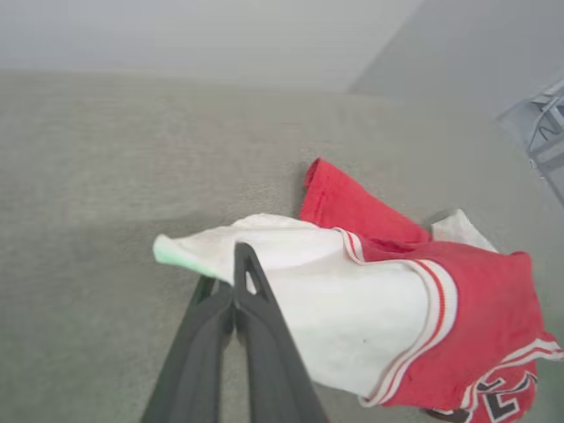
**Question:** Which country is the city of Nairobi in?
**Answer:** Nairobi is in Kenya.

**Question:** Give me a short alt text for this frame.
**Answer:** Gripper at a crumpled cloth garment

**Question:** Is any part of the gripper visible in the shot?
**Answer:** Yes, its dark fingers reach in from the bottom edge.

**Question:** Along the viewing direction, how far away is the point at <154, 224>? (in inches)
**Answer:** Looks like 9 inches.

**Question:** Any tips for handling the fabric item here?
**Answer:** Pinch a raised fold and lift slowly so the cloth doesn't slip or snag.

